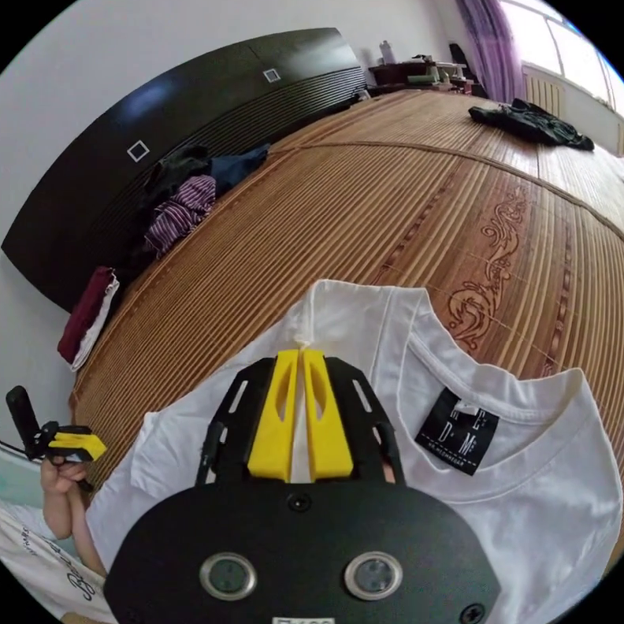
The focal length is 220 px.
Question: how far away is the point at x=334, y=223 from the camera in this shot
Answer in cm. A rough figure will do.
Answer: 36 centimeters.

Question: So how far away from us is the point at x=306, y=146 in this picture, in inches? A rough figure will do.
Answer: 25 inches.

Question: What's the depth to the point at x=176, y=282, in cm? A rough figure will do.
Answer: 46 centimeters.

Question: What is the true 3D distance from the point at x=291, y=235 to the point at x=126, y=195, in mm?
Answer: 974 millimeters.

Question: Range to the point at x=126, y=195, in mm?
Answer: 725 millimeters.

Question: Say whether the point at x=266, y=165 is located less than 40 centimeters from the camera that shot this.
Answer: Nope.

